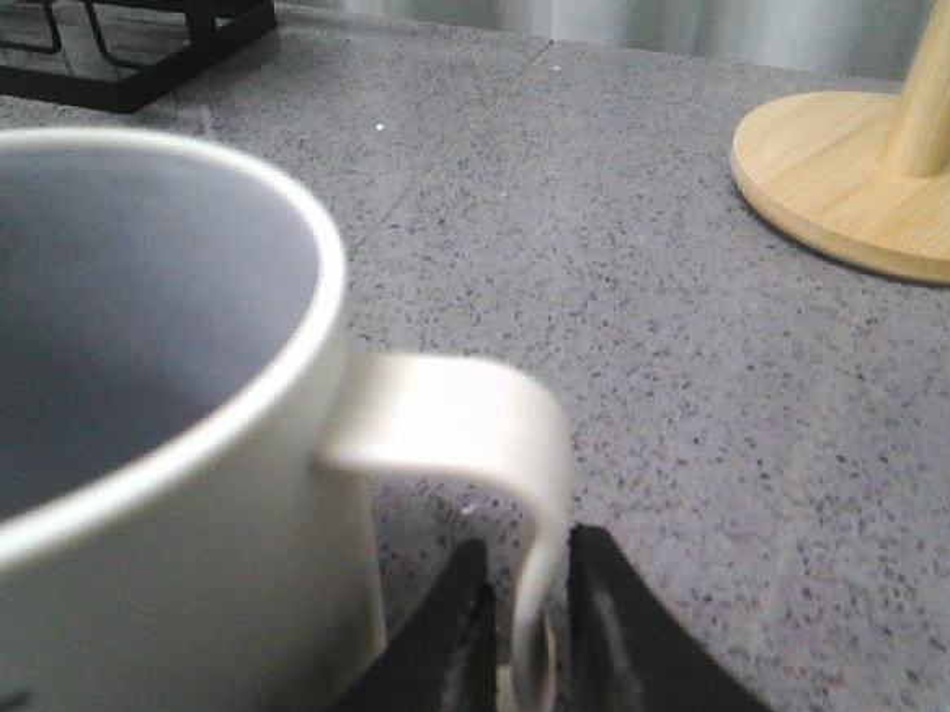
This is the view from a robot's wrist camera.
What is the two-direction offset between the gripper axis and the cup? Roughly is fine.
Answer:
5 cm left, 5 cm up
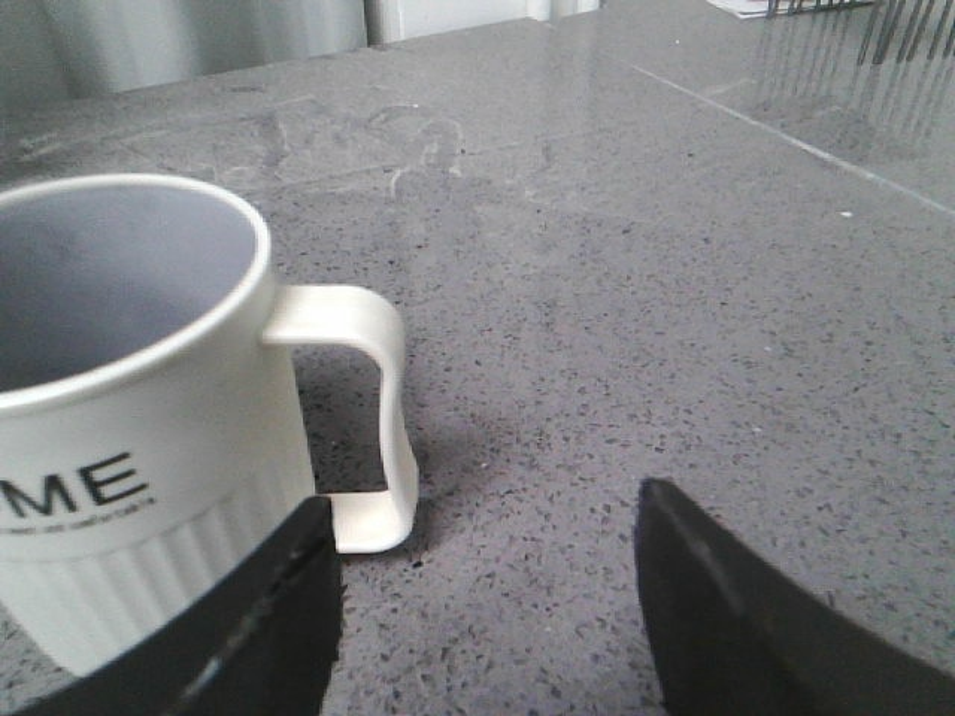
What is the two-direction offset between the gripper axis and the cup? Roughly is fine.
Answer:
6 cm left, 0 cm up
